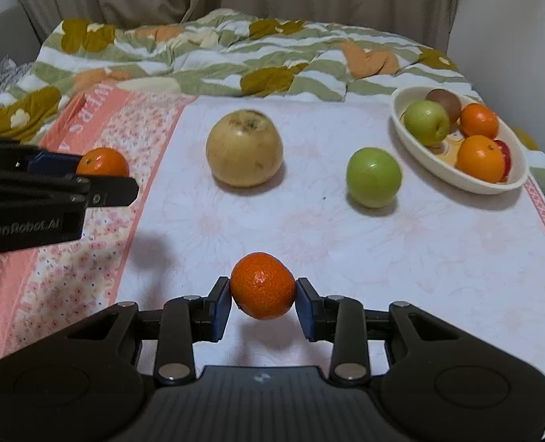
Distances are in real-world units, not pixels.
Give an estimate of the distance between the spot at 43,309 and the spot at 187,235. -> roughly 0.152 m
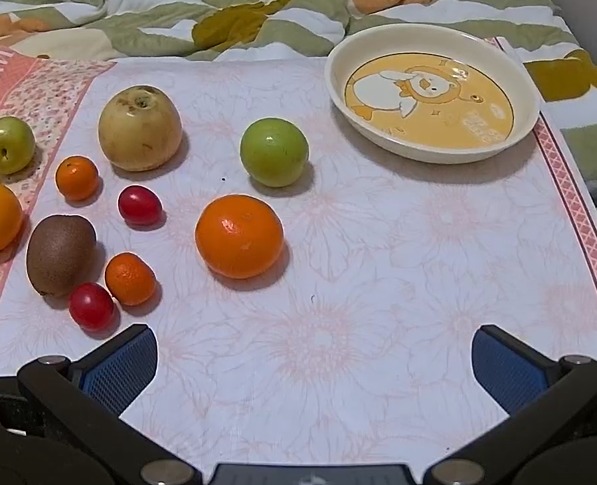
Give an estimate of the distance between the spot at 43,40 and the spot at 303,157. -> roughly 0.726 m
